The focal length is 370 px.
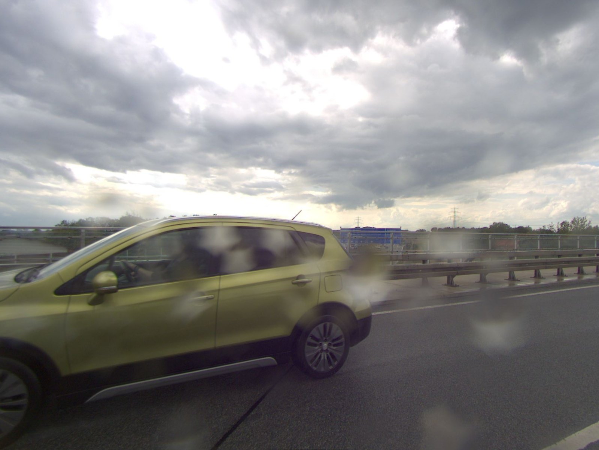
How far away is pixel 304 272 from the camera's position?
359cm

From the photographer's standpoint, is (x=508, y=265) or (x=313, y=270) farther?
(x=508, y=265)

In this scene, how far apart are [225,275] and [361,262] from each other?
1.51 m

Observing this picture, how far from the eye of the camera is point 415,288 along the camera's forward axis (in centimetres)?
416

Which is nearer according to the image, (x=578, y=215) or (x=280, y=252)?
(x=280, y=252)

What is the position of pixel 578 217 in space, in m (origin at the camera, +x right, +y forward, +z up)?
(59.71, 76.52, 1.59)

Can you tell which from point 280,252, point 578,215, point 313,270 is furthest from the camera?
point 578,215

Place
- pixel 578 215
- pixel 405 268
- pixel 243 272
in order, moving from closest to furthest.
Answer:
pixel 243 272, pixel 405 268, pixel 578 215

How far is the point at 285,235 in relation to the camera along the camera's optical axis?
12.0 ft

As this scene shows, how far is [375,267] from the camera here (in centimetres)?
398

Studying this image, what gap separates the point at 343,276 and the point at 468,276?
783 centimetres

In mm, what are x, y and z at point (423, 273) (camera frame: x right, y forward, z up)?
(1479, 4343, -557)

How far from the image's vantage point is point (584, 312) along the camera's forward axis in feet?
21.2

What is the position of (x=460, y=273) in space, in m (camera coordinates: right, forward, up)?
(4.96, 11.13, -1.42)

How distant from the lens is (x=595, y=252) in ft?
41.0

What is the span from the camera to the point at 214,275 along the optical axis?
321 centimetres

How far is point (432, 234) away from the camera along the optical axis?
13.6 metres

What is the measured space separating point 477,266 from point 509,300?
193 cm

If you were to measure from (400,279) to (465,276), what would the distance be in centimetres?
751

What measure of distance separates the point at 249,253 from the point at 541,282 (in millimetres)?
9821

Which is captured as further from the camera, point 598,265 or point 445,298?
point 598,265

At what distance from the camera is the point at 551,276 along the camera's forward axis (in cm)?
1051

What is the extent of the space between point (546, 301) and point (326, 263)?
6.31 metres
